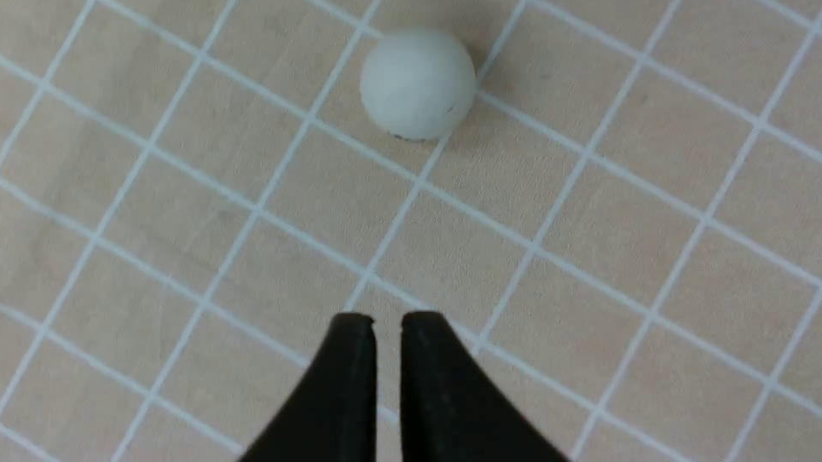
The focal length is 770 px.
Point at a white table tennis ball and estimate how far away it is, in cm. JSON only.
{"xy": [416, 85], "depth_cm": 25.1}
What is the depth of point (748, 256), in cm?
27.9
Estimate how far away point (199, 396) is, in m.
0.289
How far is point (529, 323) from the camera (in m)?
0.283
